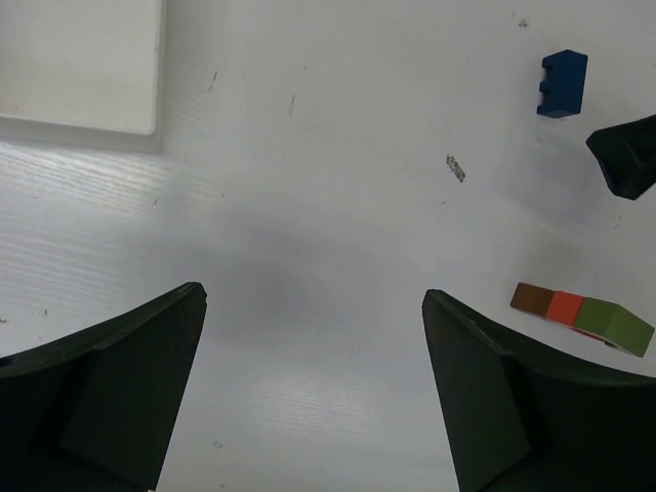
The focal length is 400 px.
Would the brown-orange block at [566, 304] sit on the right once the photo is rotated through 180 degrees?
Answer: no
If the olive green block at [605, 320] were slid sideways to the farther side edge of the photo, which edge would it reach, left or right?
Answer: left
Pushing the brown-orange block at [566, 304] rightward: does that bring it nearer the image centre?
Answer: no
